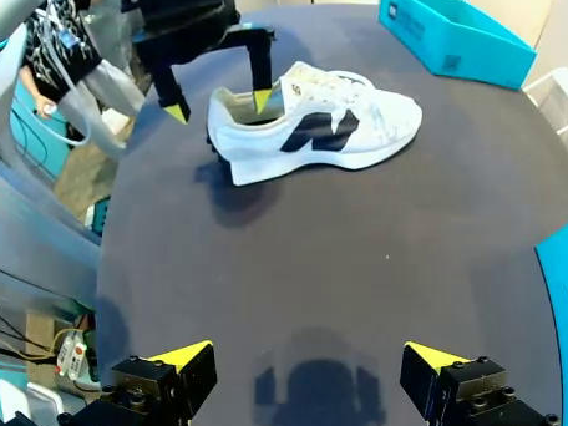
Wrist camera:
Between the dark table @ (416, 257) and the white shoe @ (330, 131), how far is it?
approximately 178 millimeters

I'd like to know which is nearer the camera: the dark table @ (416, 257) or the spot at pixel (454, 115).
the dark table @ (416, 257)

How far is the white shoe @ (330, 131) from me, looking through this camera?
approximately 298 millimeters

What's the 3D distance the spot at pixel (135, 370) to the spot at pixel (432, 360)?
approximately 109 millimeters

